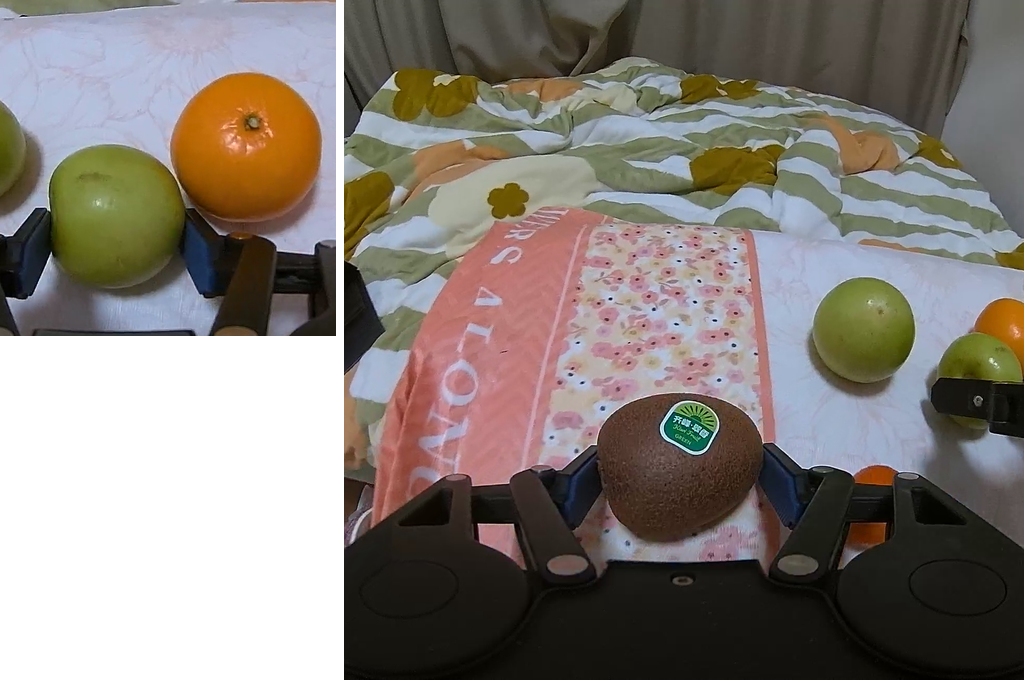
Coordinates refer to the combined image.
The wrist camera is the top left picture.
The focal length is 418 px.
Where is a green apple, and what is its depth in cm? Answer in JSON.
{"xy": [115, 222], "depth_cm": 11.6}
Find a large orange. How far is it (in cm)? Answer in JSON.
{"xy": [246, 147], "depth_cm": 13.5}
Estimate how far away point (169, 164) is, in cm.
18.5
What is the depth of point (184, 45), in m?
0.22
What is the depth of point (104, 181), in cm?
12.1
